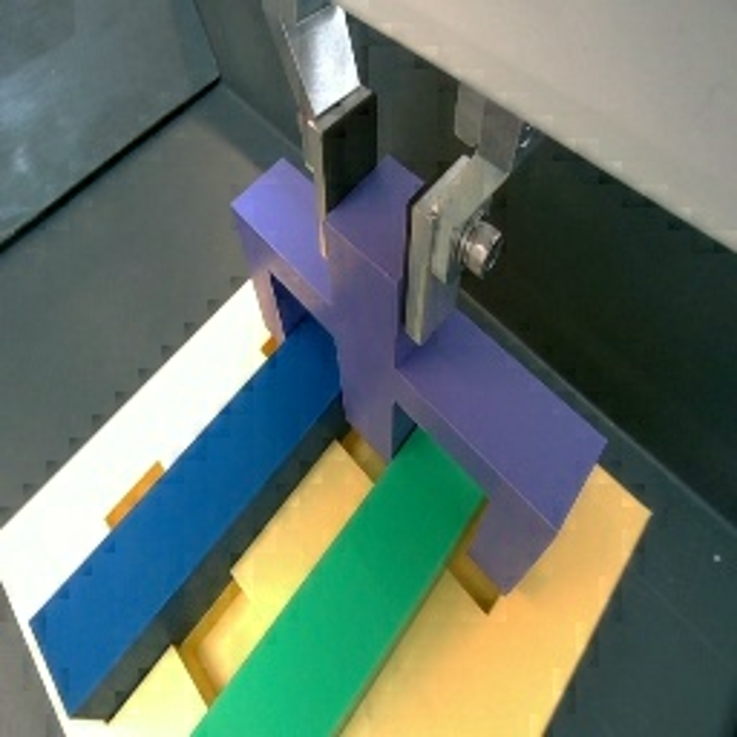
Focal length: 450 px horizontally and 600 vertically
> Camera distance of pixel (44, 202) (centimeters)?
It's 39 cm away.
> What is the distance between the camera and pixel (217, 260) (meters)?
0.36 m from the camera.
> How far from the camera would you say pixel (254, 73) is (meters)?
Around 0.40 m.
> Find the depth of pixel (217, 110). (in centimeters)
About 44 cm from the camera.
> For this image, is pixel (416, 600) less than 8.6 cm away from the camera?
No.
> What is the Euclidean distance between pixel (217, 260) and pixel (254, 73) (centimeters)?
Best guess: 14 cm.
